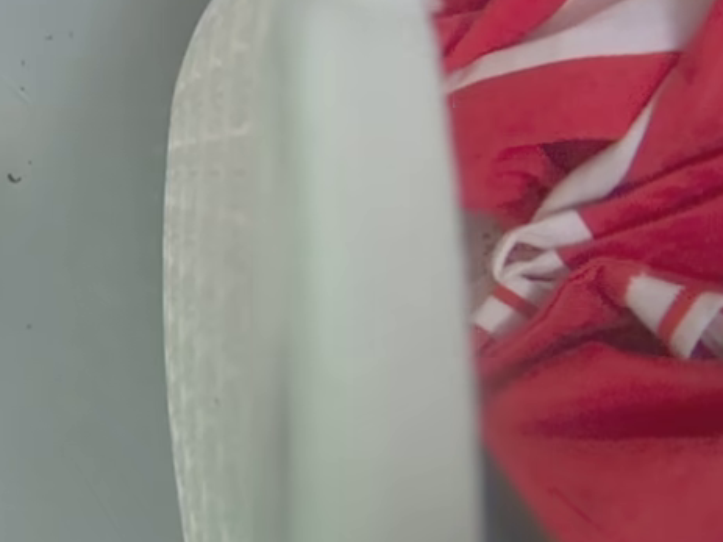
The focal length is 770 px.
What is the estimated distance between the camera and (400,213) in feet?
0.243

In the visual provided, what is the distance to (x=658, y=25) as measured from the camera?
205 mm

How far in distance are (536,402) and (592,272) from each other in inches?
1.46

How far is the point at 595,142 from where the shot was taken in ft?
0.728

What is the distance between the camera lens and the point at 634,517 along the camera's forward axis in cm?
20.2

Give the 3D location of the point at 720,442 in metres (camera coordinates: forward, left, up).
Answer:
(0.201, -0.078, -0.038)

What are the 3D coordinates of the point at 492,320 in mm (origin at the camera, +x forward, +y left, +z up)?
(233, -35, -13)

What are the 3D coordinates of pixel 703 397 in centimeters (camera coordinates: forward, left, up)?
(21.1, -7.9, -2.9)

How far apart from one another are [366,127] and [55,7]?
0.582 ft

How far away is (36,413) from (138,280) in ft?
0.174

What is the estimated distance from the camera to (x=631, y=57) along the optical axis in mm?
208

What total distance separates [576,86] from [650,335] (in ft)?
0.220

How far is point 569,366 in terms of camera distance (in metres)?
0.220

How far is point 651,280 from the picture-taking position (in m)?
0.219

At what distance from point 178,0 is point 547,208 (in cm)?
12.4

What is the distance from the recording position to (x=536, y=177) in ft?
0.754

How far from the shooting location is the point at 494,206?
236 mm

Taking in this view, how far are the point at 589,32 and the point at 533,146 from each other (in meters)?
0.033
